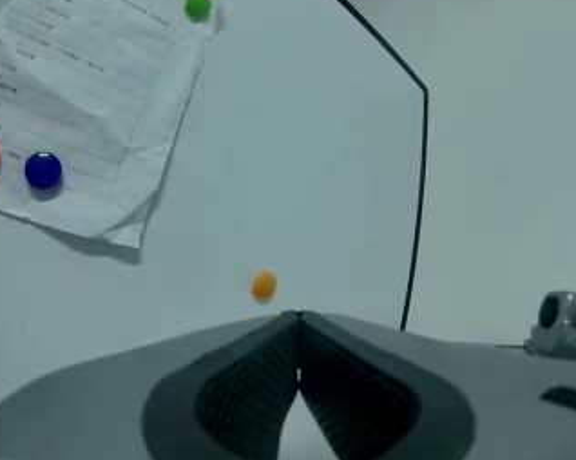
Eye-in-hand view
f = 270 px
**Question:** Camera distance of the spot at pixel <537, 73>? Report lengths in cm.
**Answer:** 53.4 cm

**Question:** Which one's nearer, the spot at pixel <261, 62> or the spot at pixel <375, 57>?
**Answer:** the spot at pixel <261, 62>

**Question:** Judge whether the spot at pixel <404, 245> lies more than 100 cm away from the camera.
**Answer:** no

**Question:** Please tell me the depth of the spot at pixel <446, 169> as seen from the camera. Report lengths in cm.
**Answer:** 69.4 cm

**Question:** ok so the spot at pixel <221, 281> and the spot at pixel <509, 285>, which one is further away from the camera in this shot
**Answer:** the spot at pixel <509, 285>

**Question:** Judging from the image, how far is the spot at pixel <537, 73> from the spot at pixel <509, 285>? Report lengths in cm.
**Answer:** 60.6 cm

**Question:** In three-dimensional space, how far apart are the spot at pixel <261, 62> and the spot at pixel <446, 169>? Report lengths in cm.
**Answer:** 63.4 cm

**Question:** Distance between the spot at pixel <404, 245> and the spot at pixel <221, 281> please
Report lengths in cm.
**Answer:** 37.7 cm

